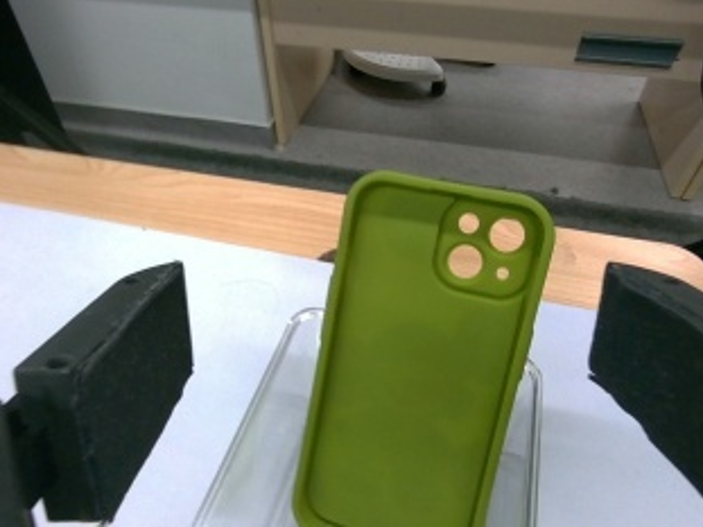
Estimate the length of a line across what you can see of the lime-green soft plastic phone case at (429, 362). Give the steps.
True size ≈ 7.6 cm
Edge pixels: (322, 341), (519, 380)
Size in the image = √((519 − 322)² + (380 − 341)²) = 201 px
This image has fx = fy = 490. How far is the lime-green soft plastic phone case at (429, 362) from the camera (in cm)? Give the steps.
Distance = focal length × true size / size in the image = 490 × 7.6 / 201 = 18.5 cm
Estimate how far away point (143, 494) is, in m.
0.22
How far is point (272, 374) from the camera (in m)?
0.27
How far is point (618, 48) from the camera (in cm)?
113.0
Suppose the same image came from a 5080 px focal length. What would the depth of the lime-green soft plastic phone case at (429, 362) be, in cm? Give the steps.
Distance = focal length × true size / size in the image = 5080 × 7.6 / 201 = 192.1 cm
